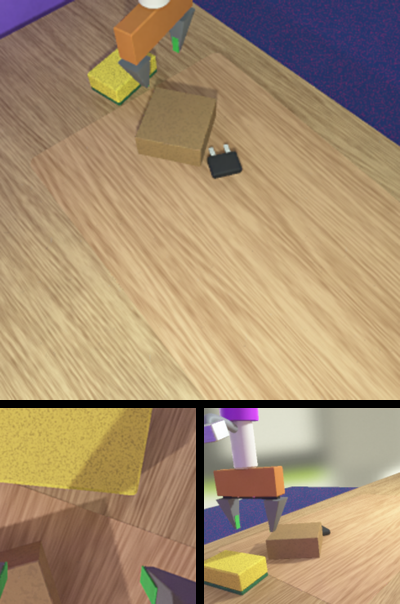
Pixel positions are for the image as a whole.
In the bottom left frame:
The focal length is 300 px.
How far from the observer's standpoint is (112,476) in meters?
0.185

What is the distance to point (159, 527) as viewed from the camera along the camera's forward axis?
234mm

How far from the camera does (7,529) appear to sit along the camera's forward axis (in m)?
0.216

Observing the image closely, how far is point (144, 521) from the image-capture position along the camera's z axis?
0.757ft

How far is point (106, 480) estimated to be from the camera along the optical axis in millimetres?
185

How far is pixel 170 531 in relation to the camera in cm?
23.6

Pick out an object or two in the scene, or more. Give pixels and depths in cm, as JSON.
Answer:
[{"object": "sponge", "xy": [66, 433], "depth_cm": 17.6}]

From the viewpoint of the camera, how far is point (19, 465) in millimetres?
175

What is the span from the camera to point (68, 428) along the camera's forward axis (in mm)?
175
